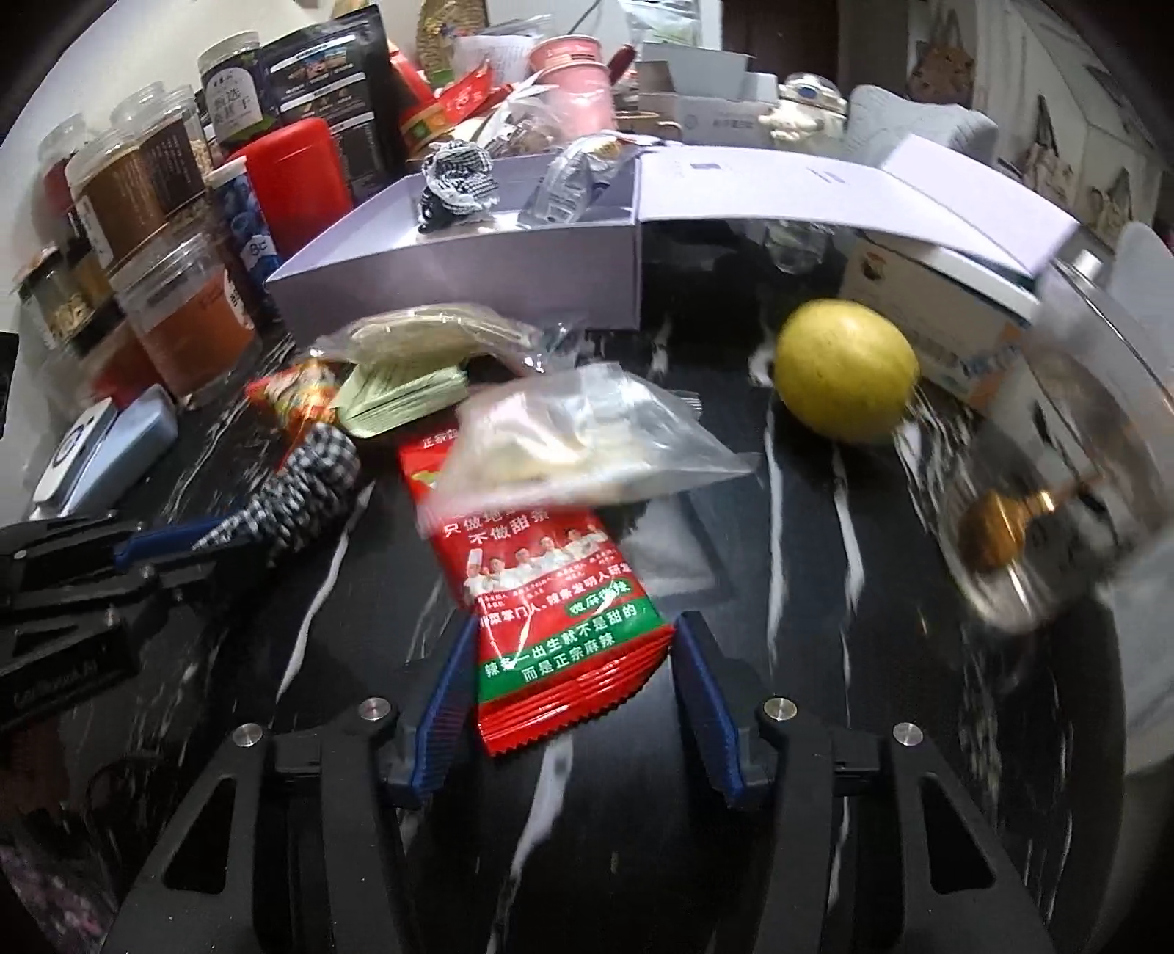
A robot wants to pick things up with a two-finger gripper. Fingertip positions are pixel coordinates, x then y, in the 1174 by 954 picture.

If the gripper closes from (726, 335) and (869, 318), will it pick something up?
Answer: No

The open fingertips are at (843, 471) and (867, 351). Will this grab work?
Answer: Yes

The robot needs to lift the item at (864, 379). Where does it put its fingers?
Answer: [[757, 340], [921, 440]]

